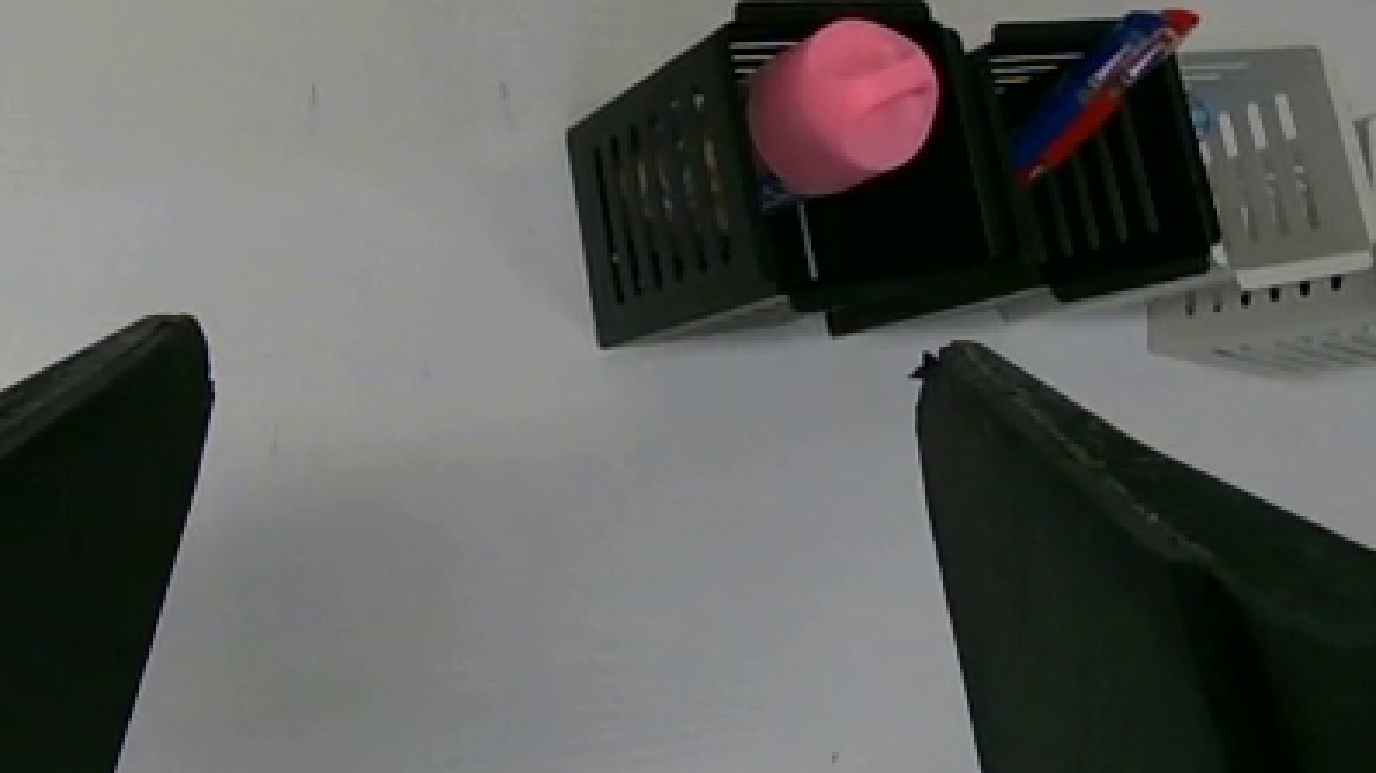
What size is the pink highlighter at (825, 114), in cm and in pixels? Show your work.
Actual size ≈ 5.1 cm
Edge pixels: (755, 150), (932, 62)
Apparent size = sqrt((932 - 755)^2 + (150 - 62)^2) = 198 px
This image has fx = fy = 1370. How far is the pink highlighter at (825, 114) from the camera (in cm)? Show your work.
Depth = focal length * actual size / apparent size = 1370 * 5.1 / 198 = 35.3 cm
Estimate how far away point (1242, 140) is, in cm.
50.9
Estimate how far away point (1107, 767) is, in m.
0.092
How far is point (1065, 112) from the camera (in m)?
0.439
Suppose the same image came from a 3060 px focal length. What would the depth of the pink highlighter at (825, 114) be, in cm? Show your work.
Depth = focal length * actual size / apparent size = 3060 * 5.1 / 198 = 78.8 cm
